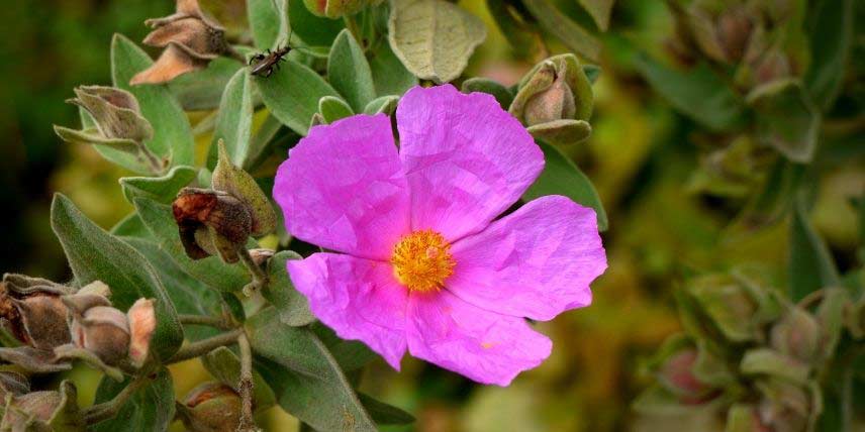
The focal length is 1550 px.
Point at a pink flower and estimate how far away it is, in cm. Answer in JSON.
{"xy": [438, 236], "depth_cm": 25.7}
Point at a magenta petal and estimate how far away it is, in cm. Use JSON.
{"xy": [531, 260], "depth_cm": 24.6}
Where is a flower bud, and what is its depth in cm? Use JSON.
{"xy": [244, 192], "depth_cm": 23.1}
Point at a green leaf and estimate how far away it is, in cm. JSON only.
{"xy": [115, 271], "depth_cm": 24.1}
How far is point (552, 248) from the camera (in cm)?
24.3
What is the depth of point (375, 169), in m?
0.240
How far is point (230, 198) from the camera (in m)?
0.228
